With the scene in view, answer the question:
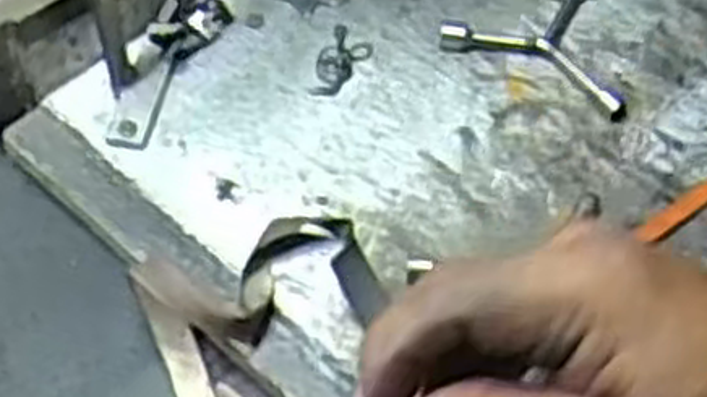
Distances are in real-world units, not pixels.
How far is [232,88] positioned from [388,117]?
0.108m

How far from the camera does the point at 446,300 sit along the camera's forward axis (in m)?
0.324

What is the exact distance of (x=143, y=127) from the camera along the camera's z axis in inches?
32.59

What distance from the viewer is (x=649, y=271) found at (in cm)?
32.7

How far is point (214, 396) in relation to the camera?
738 mm

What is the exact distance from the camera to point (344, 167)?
2.669 ft

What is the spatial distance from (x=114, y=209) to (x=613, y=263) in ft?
1.713

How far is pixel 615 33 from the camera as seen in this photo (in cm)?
88.4

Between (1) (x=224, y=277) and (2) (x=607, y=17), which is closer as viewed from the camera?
(1) (x=224, y=277)

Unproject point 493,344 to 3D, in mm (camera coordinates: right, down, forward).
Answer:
(37, 39, 327)

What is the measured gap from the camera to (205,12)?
0.886 meters

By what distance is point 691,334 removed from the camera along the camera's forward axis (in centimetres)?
31.9

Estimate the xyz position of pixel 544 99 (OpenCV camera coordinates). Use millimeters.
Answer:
(132, -69, 849)

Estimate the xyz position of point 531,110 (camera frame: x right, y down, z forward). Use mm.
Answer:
(122, -60, 842)

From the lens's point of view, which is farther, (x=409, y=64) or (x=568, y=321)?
(x=409, y=64)

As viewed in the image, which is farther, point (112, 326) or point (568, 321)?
point (112, 326)

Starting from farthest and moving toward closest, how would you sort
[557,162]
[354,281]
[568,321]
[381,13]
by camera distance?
[381,13]
[557,162]
[354,281]
[568,321]

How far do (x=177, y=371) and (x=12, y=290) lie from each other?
120 millimetres

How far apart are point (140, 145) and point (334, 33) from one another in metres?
0.159

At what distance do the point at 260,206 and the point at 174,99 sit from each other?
10.5 centimetres

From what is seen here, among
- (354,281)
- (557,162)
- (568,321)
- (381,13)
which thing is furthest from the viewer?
(381,13)

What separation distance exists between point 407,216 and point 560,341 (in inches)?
18.31

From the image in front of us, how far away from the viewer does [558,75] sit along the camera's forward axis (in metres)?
0.863
